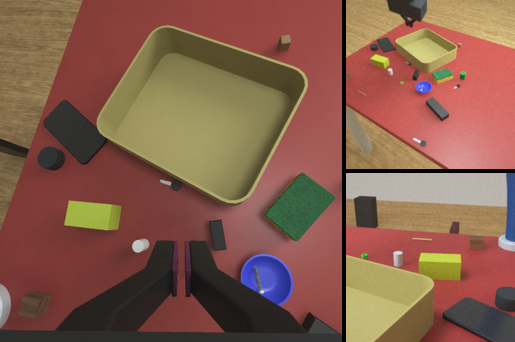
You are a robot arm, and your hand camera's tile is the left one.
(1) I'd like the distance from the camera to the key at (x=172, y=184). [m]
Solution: Approximately 0.410 m.
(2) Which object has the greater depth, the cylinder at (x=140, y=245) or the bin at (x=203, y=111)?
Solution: The bin is the more distant one.
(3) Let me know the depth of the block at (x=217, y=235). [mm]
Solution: 346 mm, roughly.
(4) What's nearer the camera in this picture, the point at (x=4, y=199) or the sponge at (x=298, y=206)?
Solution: The sponge at (x=298, y=206) is closer.
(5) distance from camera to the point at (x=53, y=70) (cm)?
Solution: 170.0 cm or so.
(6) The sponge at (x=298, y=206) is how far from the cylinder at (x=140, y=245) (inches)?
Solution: It's about 10.3 in.
